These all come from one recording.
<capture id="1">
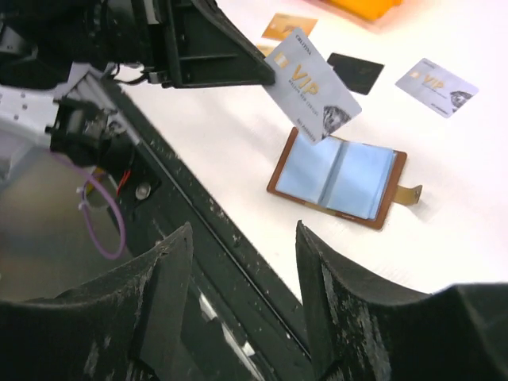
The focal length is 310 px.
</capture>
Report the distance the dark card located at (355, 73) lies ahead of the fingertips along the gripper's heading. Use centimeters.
about 34.2 cm
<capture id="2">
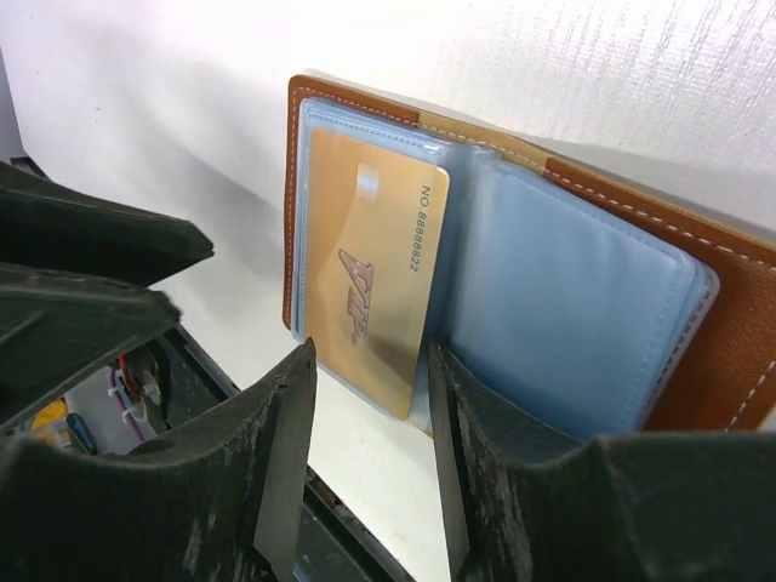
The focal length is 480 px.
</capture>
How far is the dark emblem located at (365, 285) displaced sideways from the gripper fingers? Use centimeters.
0.2 cm to the left
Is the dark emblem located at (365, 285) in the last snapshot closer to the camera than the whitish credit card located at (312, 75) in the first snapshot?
yep
